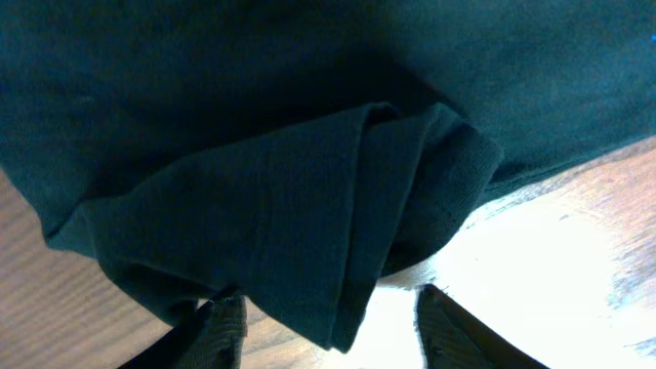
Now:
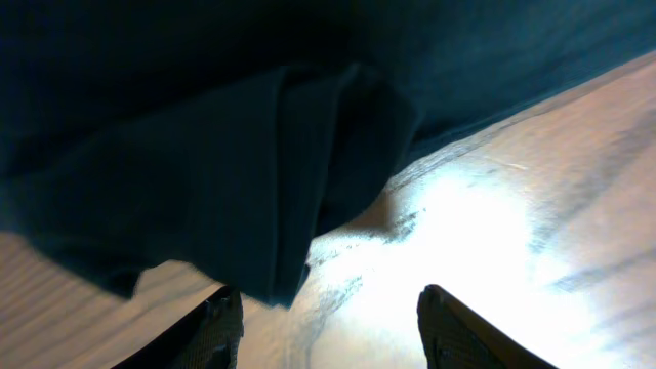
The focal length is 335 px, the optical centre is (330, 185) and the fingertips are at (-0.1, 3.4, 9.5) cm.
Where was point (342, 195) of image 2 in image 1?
[416, 231]
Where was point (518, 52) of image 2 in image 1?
[597, 96]
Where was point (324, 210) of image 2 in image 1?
[395, 246]
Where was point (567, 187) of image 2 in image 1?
[649, 238]
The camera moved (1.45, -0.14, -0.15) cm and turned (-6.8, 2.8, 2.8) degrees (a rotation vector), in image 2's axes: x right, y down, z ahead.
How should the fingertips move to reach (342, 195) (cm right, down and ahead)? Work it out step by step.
In image 1: (416, 231)
Lens distortion: small
Without the rotation = (416, 231) rotated by (6.8, -2.8, -2.8) degrees = (399, 187)
Parallax in x = 399 − 342 = 57 px
Pixels from centre = 399 − 330 = 69 px
Depth = (focal length × move right − pixels from centre × move ahead) ÷ parallax = (335 × 1.45 − 69 × (-0.15)) ÷ 57 = (485.75 − (-10.35)) ÷ 57 = 496.1 ÷ 57 = 8.7 cm
Right of the camera = (x − centre x) × depth ÷ focal length = (342 − 330) × 8.7 ÷ 335 = 0.3 cm
Down from the camera = (y − centre y) × depth ÷ focal length = (195 − 185) × 8.7 ÷ 335 = 0.3 cm
From the fingertips = (right, down, depth) − fingertips = (0.3, 0.3, 8.7) − (-0.1, 3.4, 9.5) = (0.4, -3.1, -0.8) cm
Between the fingers? no
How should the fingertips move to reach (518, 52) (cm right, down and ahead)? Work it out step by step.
In image 1: (597, 96)
Lens distortion: small
Without the rotation = (597, 96) rotated by (6.8, -2.8, -2.8) degrees = (576, 43)
Parallax in x = 576 − 518 = 58 px
Pixels from centre = 576 − 330 = 246 px
Depth = (focal length × move right − pixels from centre × move ahead) ÷ parallax = (335 × 1.45 − 246 × (-0.15)) ÷ 58 = (485.75 − (-36.9)) ÷ 58 = 522.65 ÷ 58 = 9.0 cm
Right of the camera = (x − centre x) × depth ÷ focal length = (518 − 330) × 9.0 ÷ 335 = 5.1 cm
Down from the camera = (y − centre y) × depth ÷ focal length = (52 − 185) × 9.0 ÷ 335 = -3.6 cm
From the fingertips = (right, down, depth) − fingertips = (5.1, -3.6, 9.0) − (-0.1, 3.4, 9.5) = (5.2, -7.0, -0.5) cm
Between the fingers? no
